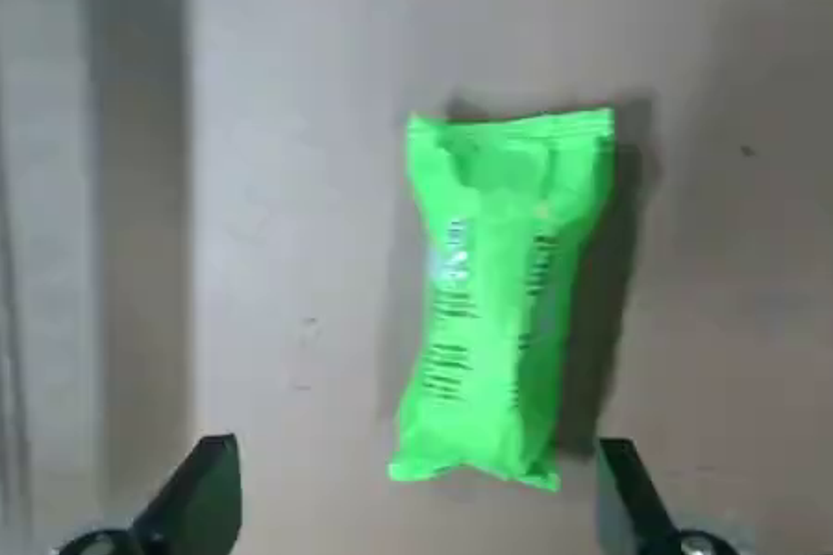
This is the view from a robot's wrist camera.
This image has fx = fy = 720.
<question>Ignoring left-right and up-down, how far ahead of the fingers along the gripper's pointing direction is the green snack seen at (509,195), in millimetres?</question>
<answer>46 millimetres.</answer>
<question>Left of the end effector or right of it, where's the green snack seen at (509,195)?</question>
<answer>Right.</answer>
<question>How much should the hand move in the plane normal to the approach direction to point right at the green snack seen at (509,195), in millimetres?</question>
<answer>Right by 21 millimetres and up by 52 millimetres.</answer>
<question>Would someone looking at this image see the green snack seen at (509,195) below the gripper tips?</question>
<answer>No.</answer>
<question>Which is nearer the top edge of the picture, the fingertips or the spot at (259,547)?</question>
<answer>The fingertips.</answer>
